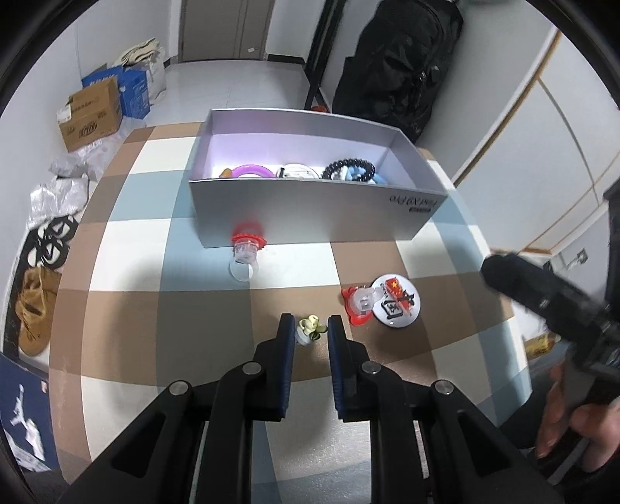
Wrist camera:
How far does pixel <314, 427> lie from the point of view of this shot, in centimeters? About 11.7 centimeters
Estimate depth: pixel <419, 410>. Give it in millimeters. About 62 millimeters
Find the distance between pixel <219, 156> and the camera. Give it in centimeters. About 19.1 centimeters
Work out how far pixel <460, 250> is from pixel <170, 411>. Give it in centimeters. About 27.2 centimeters
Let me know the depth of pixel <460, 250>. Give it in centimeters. About 22.1 centimeters
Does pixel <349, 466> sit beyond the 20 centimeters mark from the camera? No
